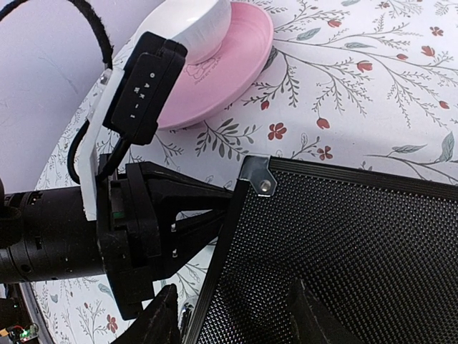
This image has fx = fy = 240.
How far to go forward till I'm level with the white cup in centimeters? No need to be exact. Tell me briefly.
The white cup: 17 cm.

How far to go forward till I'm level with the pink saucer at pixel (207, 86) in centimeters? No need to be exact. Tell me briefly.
The pink saucer: 19 cm.

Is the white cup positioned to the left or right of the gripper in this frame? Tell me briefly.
My answer: left.

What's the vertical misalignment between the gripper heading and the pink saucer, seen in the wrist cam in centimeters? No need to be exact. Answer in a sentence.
The pink saucer is 6 cm up.

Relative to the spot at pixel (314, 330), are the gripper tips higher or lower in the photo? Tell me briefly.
The gripper tips are higher in the photo.

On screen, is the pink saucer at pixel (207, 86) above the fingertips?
Yes.

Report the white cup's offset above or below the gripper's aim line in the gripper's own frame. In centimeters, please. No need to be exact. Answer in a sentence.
Offset is 12 cm up.

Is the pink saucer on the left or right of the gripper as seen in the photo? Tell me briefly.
Left, as far as I can tell.

